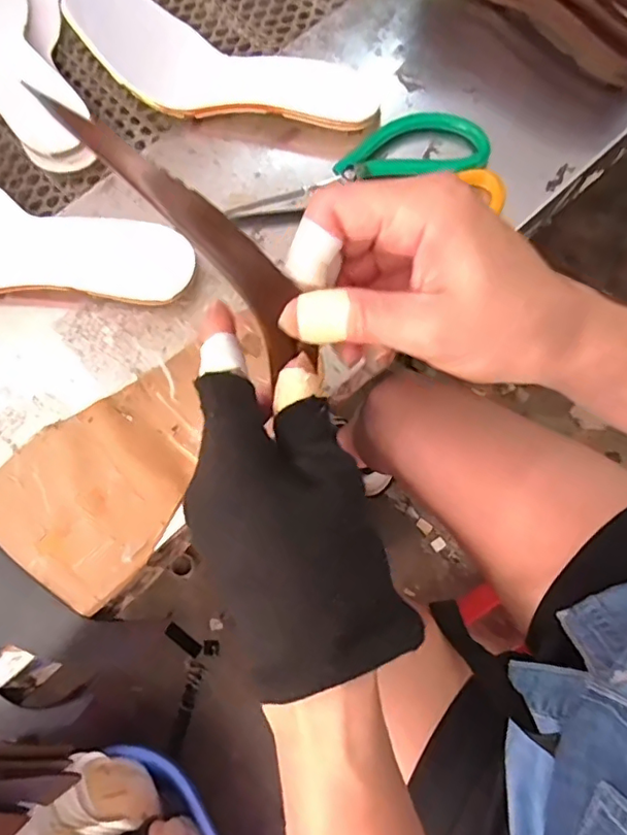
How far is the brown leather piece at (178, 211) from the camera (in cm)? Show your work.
Opposite edges: (22, 82), (273, 392)
Physical size ≈ 13.8 cm
Apparent size = √((273 - 22)² + (392 - 82)²) = 399 px
Focal length ≈ 580 px
Depth = focal length × physical size / apparent size = 580 × 13.8 / 399 = 20.1 cm
